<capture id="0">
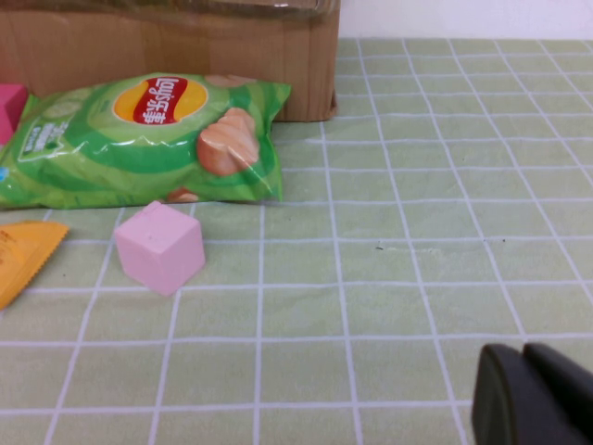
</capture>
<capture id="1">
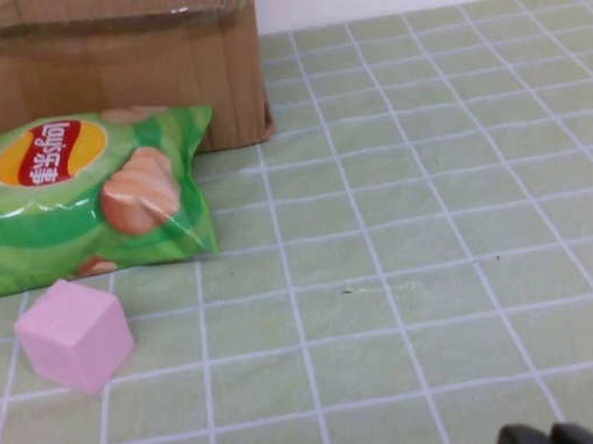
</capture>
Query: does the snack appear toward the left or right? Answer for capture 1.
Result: left
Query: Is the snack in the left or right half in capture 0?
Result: left
